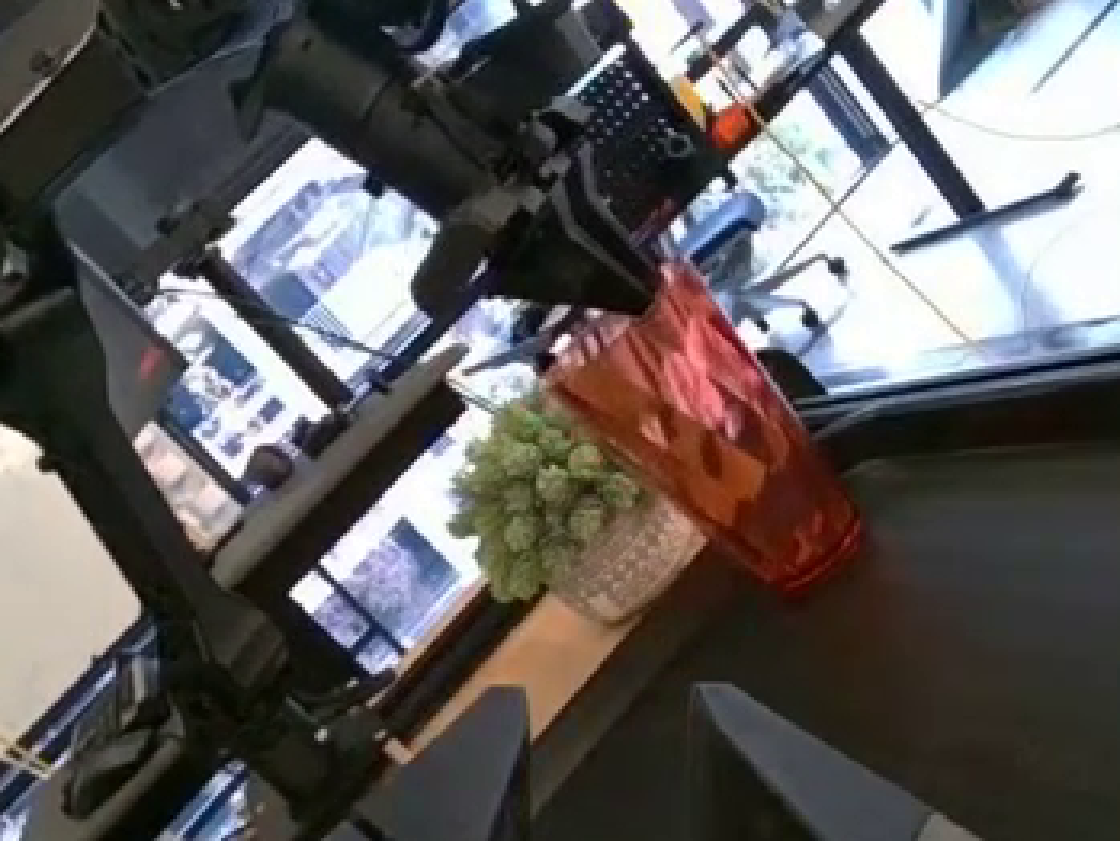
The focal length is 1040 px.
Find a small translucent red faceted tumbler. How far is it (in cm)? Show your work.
Position in the image: (662, 380)
Edges: (656, 489), (781, 394)
Size in the image = sqrt((781 - 656)**2 + (489 - 394)**2) = 157 px
True size ~ 7.5 cm
Distance = focal length * true size / size in the image = 1040 * 7.5 / 157 = 49.7 cm
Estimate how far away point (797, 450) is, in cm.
50.1
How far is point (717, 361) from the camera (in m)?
0.479
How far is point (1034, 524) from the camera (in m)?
0.423
